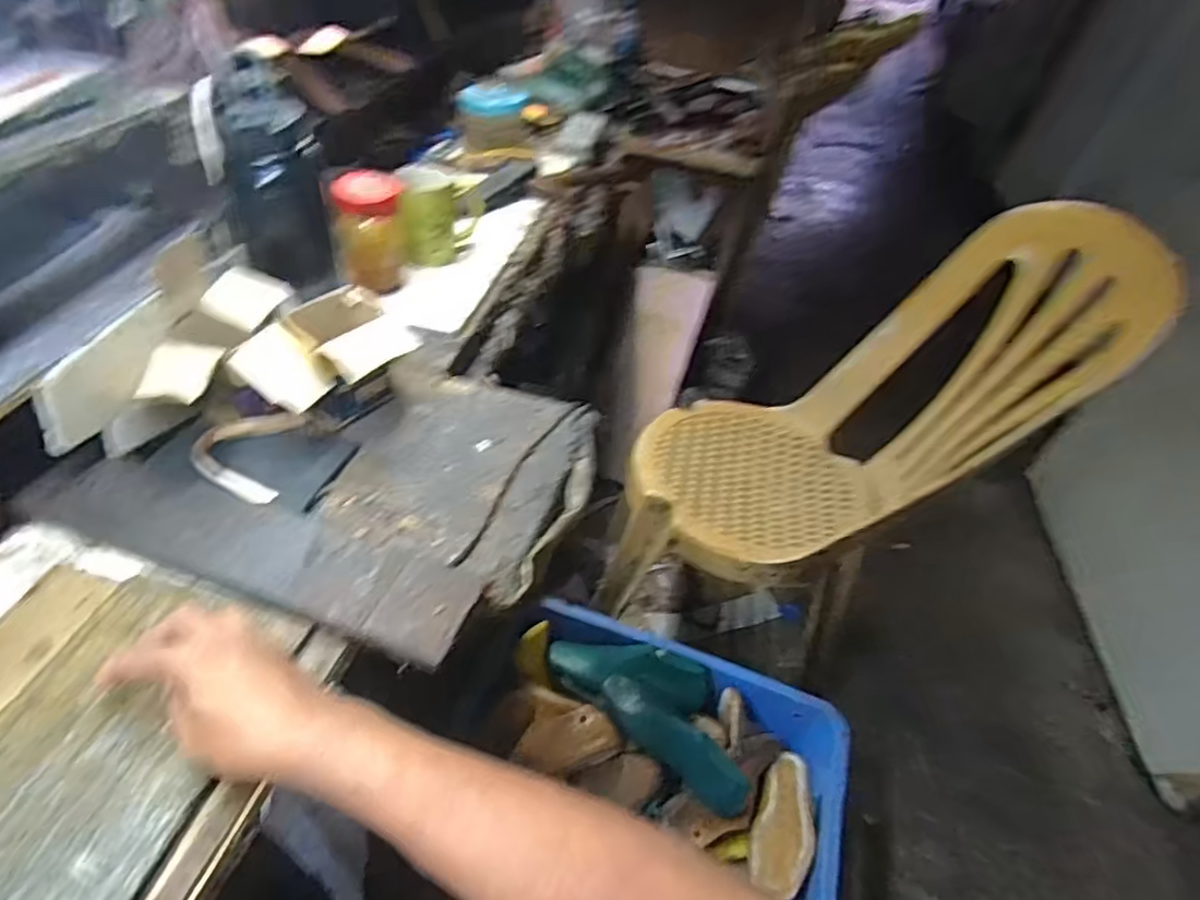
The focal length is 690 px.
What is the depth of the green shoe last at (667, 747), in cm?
95.8
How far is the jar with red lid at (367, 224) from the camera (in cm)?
80.4
